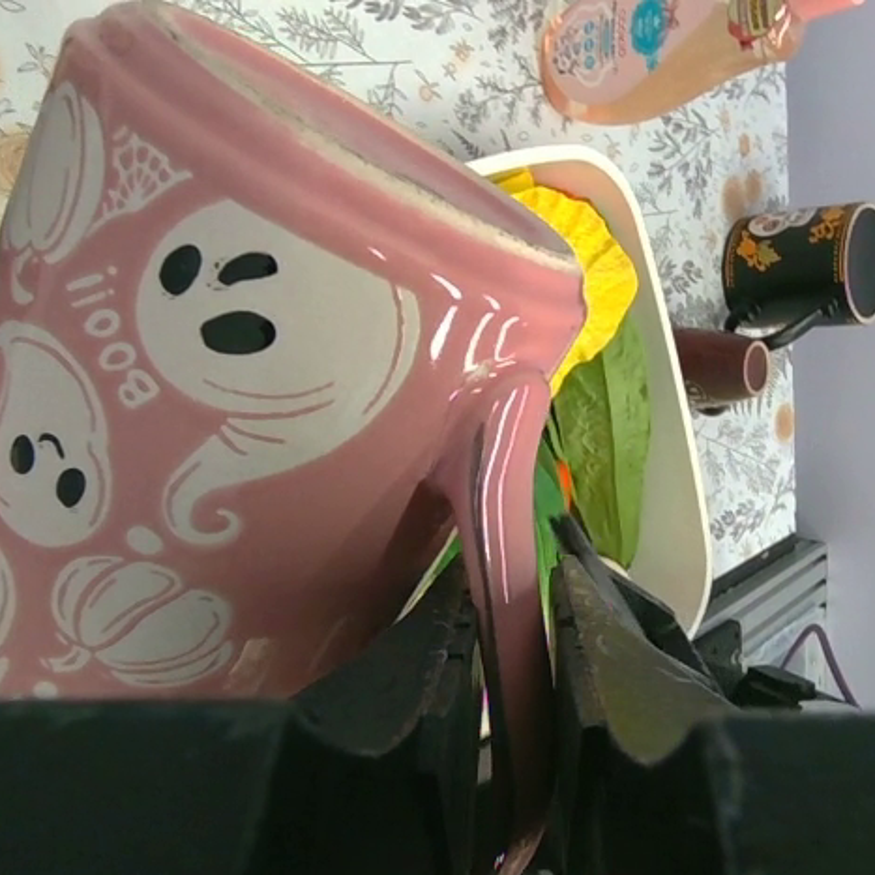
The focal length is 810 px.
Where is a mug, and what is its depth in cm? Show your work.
Position in the image: (806, 266)
Edge pixels: (798, 208), (810, 329)
Size in the image = √((810 - 798)² + (329 - 208)²) = 122 px
Physical size ≈ 10.5 cm
Depth = focal length · physical size / size in the image = 810 · 10.5 / 122 = 69.7 cm
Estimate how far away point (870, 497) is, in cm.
88.4
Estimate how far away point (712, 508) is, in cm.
74.6
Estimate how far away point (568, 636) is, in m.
0.098
